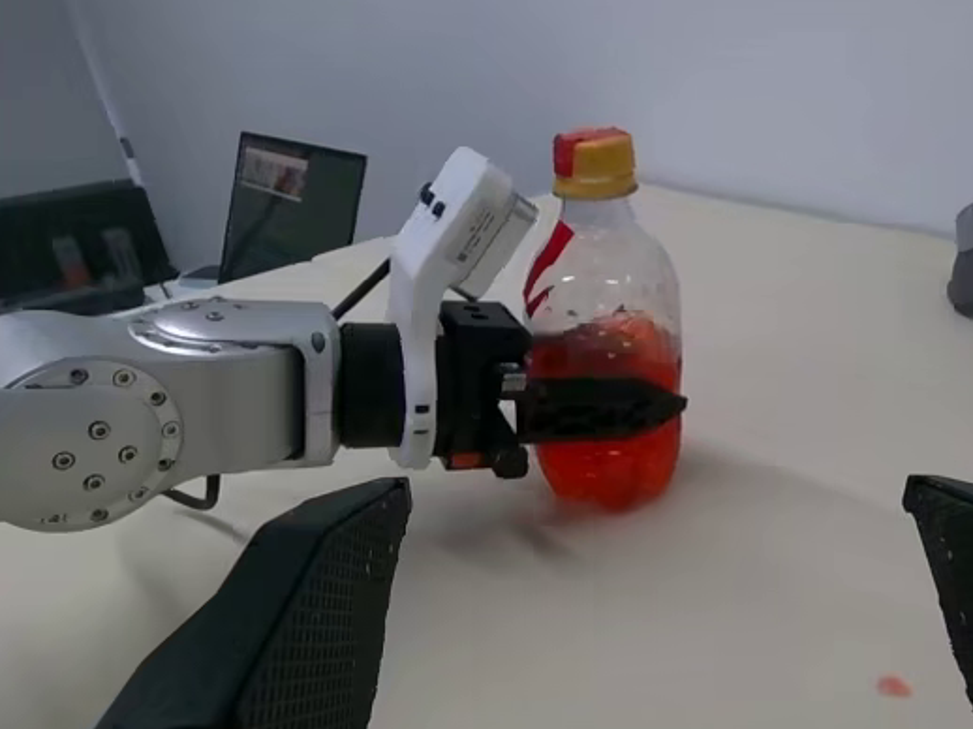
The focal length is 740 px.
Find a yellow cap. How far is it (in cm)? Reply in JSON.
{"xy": [596, 156], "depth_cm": 26.7}
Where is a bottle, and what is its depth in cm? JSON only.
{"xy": [603, 299], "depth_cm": 28.7}
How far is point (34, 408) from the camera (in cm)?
20.4
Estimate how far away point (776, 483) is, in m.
0.35
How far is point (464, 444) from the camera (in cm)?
28.8
